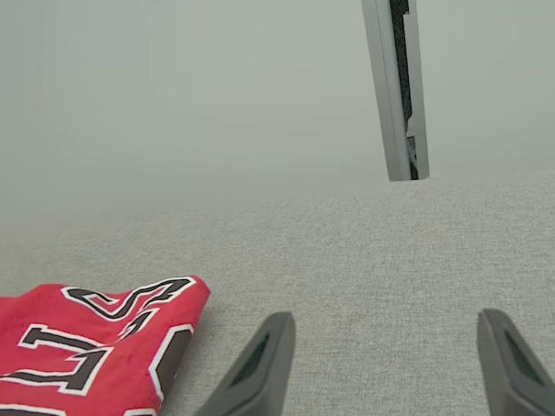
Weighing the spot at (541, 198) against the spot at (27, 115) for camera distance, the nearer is the spot at (541, 198).
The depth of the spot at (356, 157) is 71.9 cm.
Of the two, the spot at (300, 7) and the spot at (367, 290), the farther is the spot at (300, 7).
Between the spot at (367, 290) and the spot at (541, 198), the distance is 16.9 cm.
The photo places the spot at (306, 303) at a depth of 26.1 cm.
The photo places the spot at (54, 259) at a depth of 41.8 cm.
